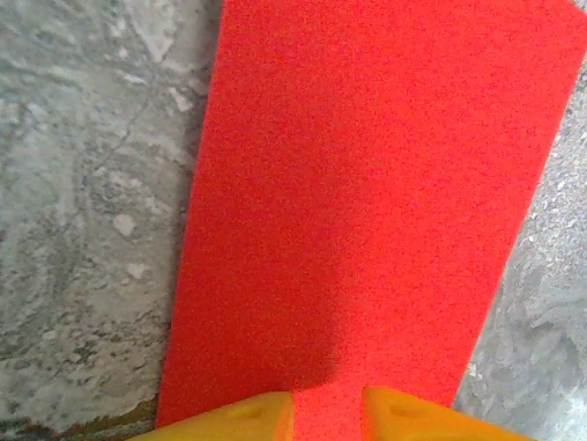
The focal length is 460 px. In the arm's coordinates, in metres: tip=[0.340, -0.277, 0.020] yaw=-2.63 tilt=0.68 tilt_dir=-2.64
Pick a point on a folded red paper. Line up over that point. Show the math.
Folded red paper: pixel (368, 195)
Going straight down, the gripper lands at: (313, 404)
Offset right in the image ~ 0.012 m
Offset up in the image ~ 0.044 m
Image right, in the arm's axes = (cos(yaw), sin(yaw)) = (cos(-2.63), sin(-2.63)) = (-0.872, -0.490)
Image up, in the arm's axes = (-sin(yaw), cos(yaw)) = (0.490, -0.872)
Move = offset right * image right + offset up * image up = 0.012 * (-0.872, -0.490) + 0.044 * (0.490, -0.872) = (0.011, -0.044) m
Goal = tip + move = (0.340, -0.277) + (0.011, -0.044) = (0.351, -0.321) m
Length of the move = sqrt(0.011**2 + (-0.044)**2) = 0.045 m
Lined up before the move (within 0.02 m)? 0.045 >= 0.02, so no
